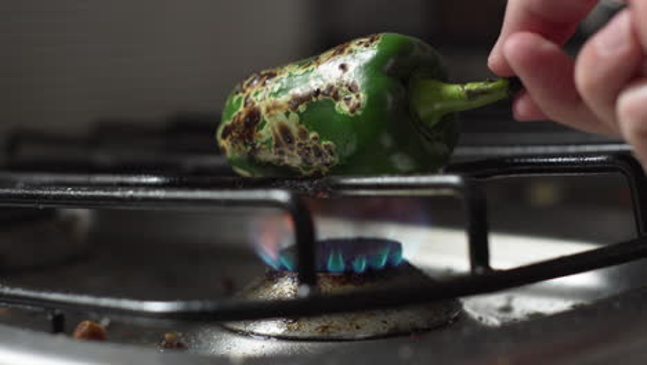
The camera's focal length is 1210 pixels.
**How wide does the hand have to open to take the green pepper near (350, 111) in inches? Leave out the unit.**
2.2

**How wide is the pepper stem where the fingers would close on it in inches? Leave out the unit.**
0.4

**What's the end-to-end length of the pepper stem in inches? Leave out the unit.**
1.9

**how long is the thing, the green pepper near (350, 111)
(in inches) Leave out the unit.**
5.1

